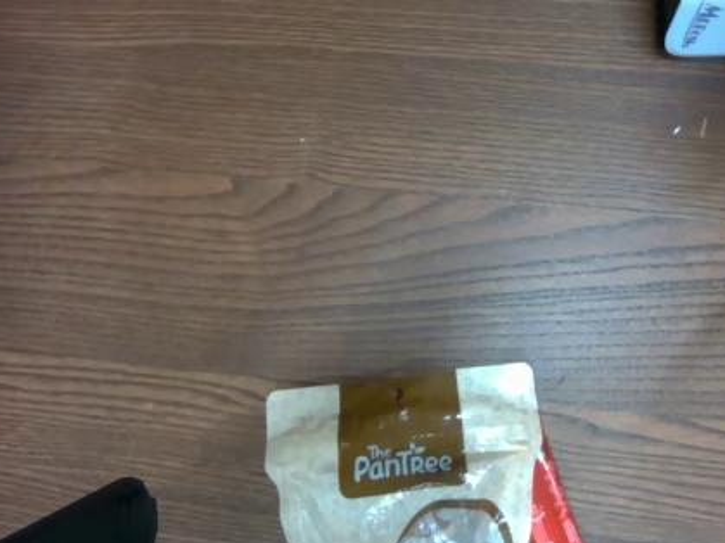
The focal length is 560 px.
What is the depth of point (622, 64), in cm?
35.3
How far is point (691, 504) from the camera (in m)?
0.326
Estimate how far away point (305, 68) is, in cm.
35.8
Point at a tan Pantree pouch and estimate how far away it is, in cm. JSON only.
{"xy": [402, 452], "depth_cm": 30.7}
